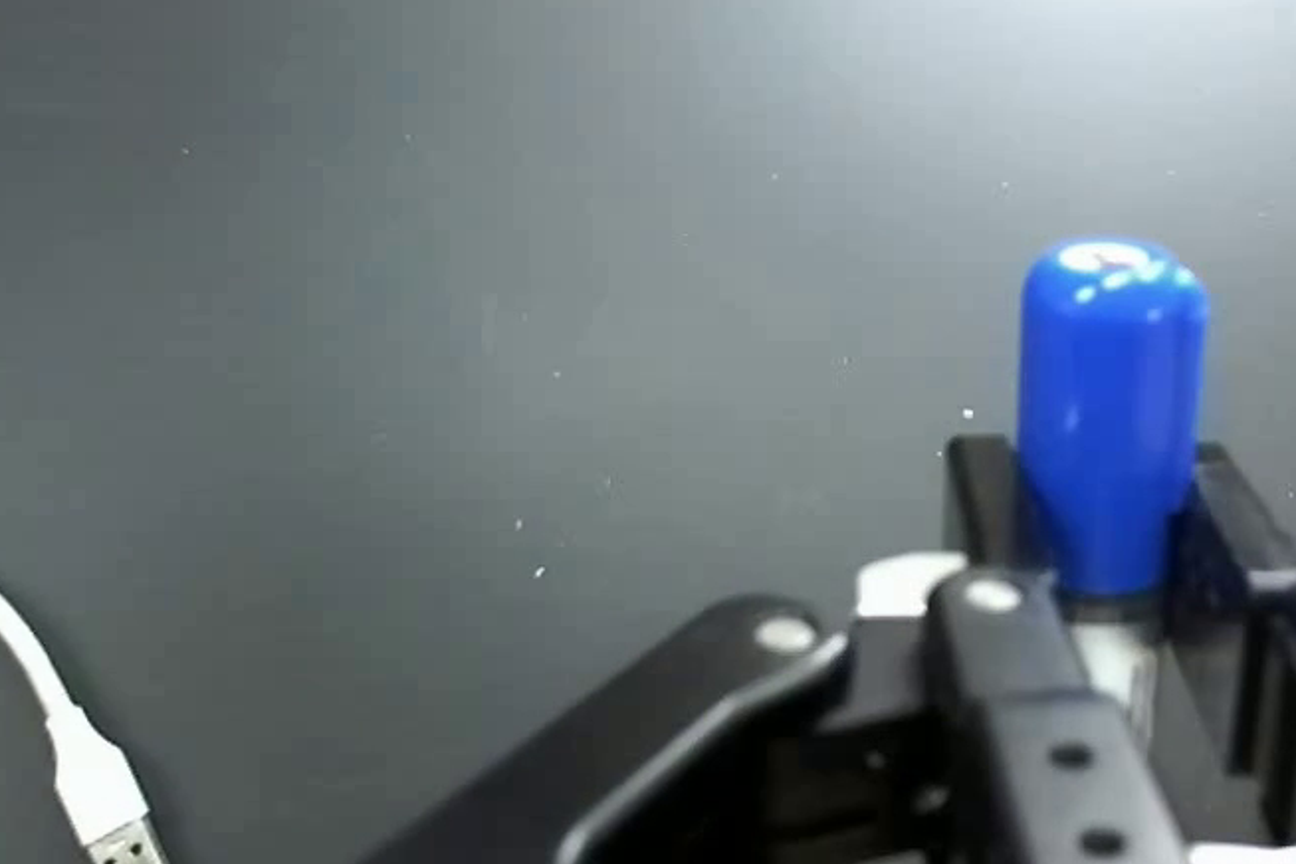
Give me a length estimate for the blue-capped marker. Use metres. Return JSON.

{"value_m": 0.038}

Measure the width of the blue-capped marker from the image. Use metres. Return JSON.

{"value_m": 0.019}

Tell me how far into the scene the blue-capped marker sits, measured from the camera. Use metres. Return JSON.

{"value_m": 0.149}

